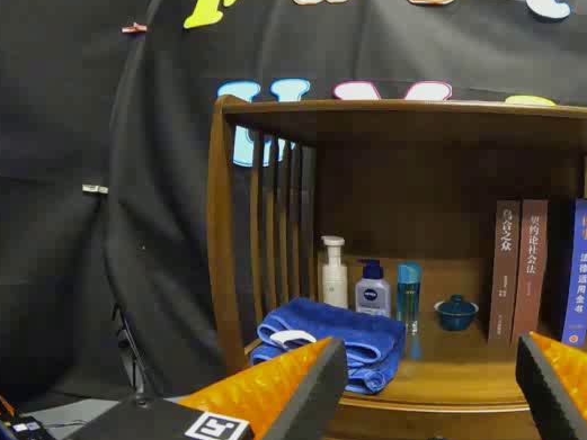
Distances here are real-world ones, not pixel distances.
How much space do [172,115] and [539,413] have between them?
1.41 m

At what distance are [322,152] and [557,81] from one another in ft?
2.61

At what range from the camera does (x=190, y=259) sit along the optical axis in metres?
1.29

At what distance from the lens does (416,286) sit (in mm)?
606

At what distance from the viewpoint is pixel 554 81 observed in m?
0.85

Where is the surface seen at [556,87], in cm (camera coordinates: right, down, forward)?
(77.3, -47.7, 84.9)

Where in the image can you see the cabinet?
(447, 223)

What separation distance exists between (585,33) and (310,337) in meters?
1.31

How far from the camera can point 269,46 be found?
3.861ft

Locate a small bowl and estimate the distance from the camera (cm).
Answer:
(455, 313), 57.4 cm

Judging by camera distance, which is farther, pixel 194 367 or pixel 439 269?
pixel 194 367

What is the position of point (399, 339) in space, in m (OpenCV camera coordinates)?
(0.146, 0.210, 0.518)

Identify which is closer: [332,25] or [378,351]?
[378,351]

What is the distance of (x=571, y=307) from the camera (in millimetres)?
440

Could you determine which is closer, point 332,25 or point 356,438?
point 356,438

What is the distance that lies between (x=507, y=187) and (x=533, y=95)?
1.725 feet

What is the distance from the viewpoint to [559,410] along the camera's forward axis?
7.1cm

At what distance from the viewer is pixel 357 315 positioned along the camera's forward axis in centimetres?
55.5

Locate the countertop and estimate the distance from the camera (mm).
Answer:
(459, 379), 434 mm

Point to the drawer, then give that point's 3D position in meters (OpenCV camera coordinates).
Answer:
(425, 428), at (0.137, 0.316, 0.389)

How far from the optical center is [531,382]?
10.3 centimetres
